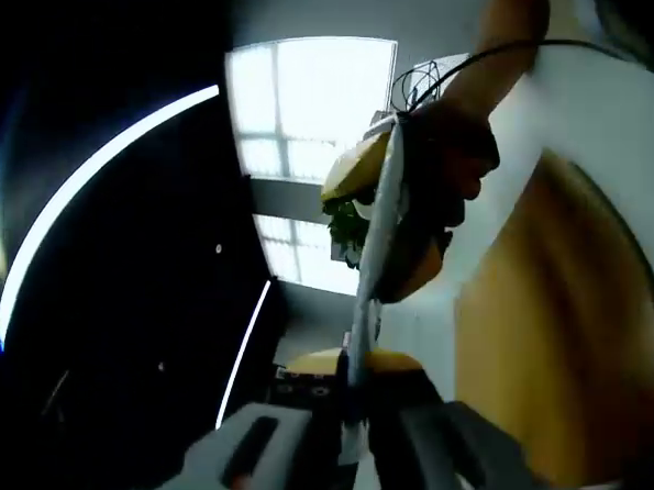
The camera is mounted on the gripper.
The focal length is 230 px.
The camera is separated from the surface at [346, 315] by 497.0 cm.
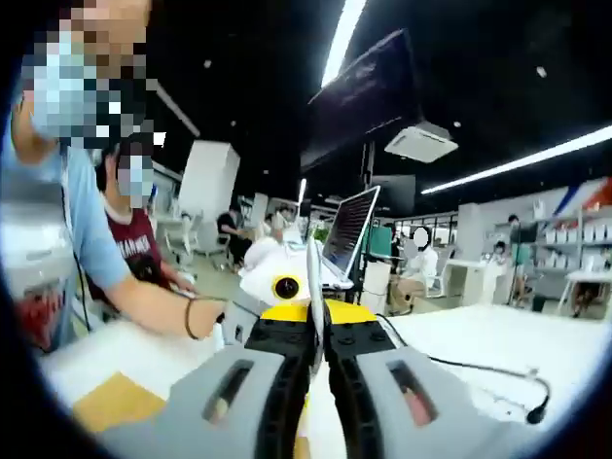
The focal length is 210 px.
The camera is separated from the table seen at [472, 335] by 35.5 cm.
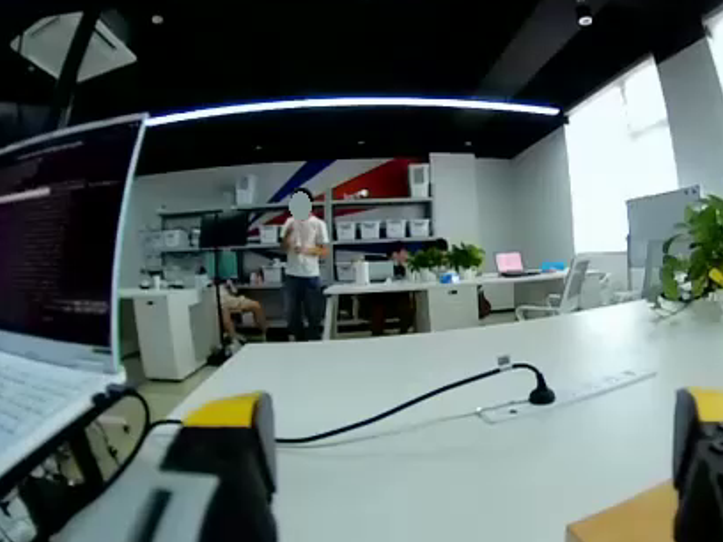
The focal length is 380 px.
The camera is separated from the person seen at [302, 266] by 332.2 cm.
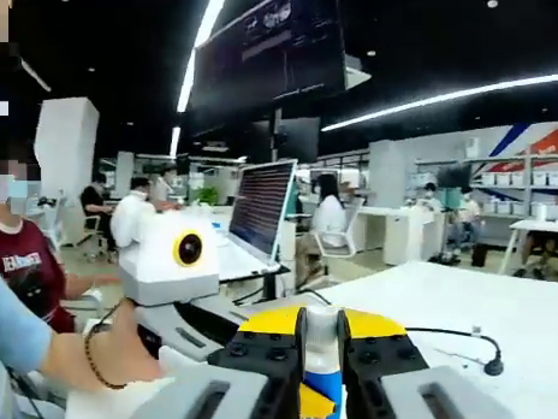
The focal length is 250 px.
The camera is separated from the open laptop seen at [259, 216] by 68.3 cm.
